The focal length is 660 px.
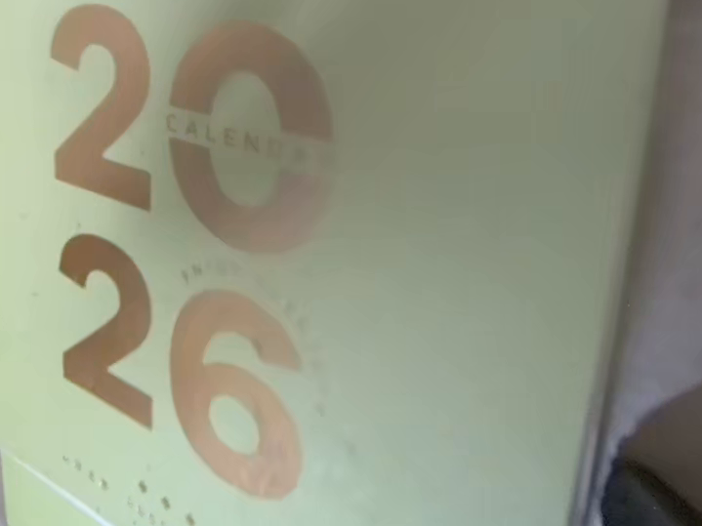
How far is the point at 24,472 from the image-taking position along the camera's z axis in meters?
0.192

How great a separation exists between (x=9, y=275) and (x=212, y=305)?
0.234ft

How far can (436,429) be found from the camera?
0.118 m

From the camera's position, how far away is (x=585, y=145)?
0.303ft

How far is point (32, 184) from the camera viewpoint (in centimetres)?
15.2

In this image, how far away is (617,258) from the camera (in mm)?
96

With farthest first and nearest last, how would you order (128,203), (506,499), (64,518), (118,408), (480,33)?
(64,518)
(118,408)
(128,203)
(506,499)
(480,33)

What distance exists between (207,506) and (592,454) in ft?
0.274

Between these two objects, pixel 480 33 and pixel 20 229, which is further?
pixel 20 229

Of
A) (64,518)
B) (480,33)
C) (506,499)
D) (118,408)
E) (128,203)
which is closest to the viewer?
(480,33)

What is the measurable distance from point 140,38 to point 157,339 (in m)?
0.061

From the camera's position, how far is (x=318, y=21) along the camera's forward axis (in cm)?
10.4

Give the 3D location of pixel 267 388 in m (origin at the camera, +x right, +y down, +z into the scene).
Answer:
(-0.017, 0.022, 0.133)

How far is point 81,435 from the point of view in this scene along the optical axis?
17.0 centimetres

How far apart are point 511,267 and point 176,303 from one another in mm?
70

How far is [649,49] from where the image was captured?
86 mm

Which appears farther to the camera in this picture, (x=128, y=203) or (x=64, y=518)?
(x=64, y=518)

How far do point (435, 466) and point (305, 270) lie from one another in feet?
0.122

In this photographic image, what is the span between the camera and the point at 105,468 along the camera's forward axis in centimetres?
16.9

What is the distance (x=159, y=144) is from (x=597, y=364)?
8.5cm

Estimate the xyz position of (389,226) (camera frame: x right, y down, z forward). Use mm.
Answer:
(6, -6, 109)

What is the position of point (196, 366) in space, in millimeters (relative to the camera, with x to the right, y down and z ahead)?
(-33, 19, 141)
